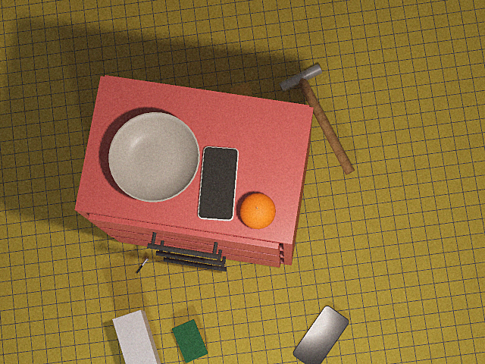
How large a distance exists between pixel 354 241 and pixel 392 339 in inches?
10.00

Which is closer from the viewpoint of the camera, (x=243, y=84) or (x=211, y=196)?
(x=211, y=196)

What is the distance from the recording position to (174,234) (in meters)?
2.165

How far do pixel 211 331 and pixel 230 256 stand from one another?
20.5 cm

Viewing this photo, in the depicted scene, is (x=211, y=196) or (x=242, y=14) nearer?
(x=211, y=196)

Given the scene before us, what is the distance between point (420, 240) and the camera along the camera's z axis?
2.517m

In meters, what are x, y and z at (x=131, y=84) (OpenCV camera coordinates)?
(-0.235, -0.206, 2.165)

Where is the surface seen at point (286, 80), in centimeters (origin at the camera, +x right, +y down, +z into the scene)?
(11.2, -25.7, 258.1)

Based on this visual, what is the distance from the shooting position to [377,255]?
251.5 centimetres

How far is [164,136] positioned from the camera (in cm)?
213.6

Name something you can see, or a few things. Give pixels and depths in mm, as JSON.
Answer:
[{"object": "bowl", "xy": [154, 157], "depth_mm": 2130}]

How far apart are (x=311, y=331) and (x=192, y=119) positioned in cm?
65.6

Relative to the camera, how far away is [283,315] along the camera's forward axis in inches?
98.39

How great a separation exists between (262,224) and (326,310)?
0.524 metres

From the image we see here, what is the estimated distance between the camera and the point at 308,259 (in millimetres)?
2520

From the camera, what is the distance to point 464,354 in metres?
2.463

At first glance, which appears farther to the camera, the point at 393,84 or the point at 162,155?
the point at 393,84

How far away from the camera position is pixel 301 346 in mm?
2475
